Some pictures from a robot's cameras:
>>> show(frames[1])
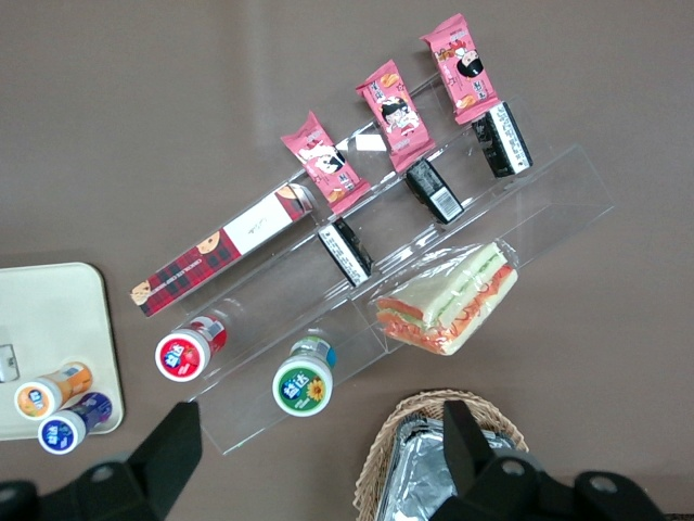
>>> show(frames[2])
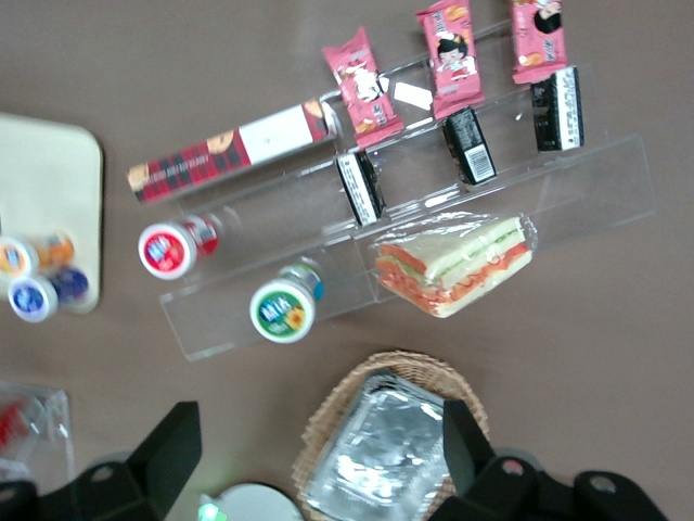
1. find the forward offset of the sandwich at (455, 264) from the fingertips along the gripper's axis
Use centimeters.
I'd say 19.0 centimeters.
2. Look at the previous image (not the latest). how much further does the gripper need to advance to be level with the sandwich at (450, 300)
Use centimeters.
21.2 centimeters along the approach axis.
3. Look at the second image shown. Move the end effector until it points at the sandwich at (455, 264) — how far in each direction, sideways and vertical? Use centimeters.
Roughly 9.3 centimeters right and 2.7 centimeters up.
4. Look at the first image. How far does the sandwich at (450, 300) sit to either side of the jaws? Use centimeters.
Approximately 9.5 centimeters right.
